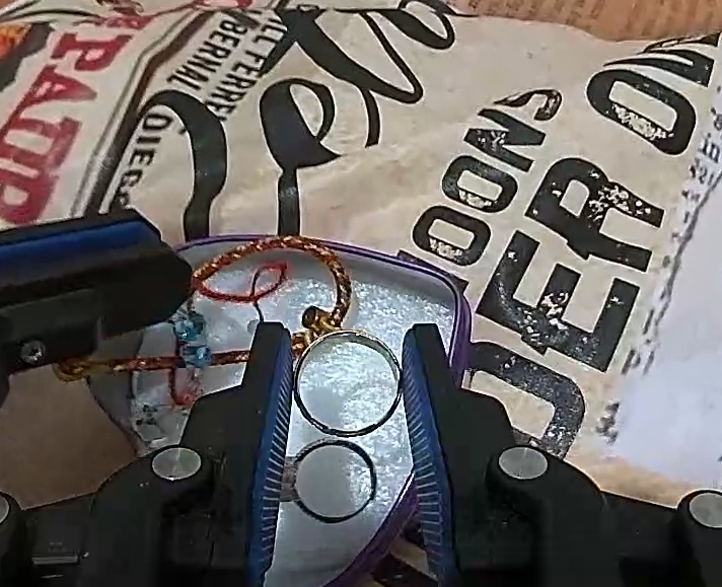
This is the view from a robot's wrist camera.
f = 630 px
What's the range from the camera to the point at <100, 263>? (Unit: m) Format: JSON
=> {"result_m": 0.113}
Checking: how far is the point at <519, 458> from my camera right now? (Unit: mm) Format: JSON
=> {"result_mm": 84}
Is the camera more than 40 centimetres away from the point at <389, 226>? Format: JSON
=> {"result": false}
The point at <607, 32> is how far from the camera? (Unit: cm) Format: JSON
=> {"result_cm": 29.8}
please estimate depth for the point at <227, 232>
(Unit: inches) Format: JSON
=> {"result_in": 7.5}
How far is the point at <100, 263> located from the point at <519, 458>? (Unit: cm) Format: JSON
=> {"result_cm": 8.2}
